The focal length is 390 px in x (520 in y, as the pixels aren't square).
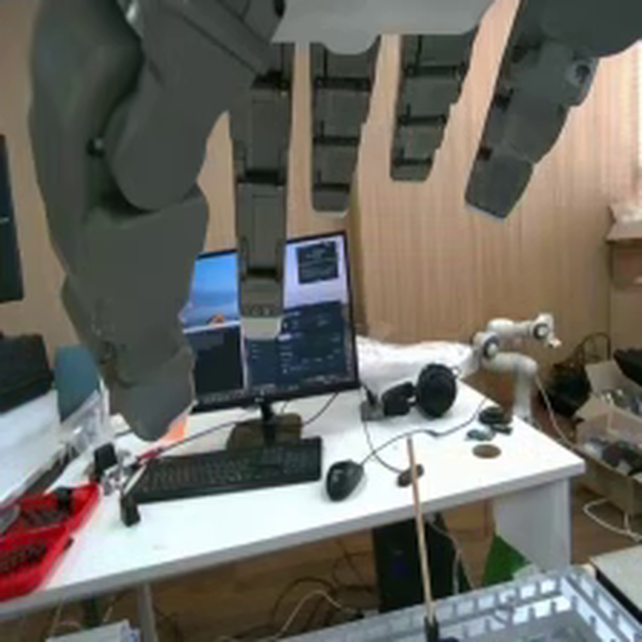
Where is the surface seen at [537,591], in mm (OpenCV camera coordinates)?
(234, 226, 429)

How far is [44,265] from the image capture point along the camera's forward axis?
2.501 meters

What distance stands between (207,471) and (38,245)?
7.603ft

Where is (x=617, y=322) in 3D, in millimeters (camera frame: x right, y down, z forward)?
(2160, 15, 2874)

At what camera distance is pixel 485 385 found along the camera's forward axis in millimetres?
2786

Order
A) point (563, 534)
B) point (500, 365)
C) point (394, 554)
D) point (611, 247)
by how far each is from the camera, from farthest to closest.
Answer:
1. point (611, 247)
2. point (500, 365)
3. point (394, 554)
4. point (563, 534)

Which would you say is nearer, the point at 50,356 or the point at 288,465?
the point at 288,465

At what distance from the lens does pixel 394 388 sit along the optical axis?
3.660 ft

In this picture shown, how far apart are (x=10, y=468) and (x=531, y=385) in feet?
8.689

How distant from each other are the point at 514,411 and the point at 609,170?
1.502m

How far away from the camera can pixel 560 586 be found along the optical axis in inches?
17.04

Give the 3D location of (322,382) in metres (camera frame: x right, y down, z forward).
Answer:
(-0.007, 0.124, 1.031)

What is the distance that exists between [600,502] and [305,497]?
73.27 inches

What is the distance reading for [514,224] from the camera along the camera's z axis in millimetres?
2739

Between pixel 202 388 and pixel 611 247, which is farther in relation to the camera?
pixel 611 247

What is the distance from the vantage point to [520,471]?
2.497ft

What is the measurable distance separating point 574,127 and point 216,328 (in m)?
2.859

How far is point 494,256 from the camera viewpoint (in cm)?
271.7

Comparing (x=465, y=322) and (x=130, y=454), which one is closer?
(x=130, y=454)

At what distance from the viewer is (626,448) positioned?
1.854 m

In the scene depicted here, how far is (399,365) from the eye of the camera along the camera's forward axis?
1114 millimetres

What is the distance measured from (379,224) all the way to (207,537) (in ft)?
6.744

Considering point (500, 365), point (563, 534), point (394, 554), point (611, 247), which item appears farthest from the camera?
point (611, 247)
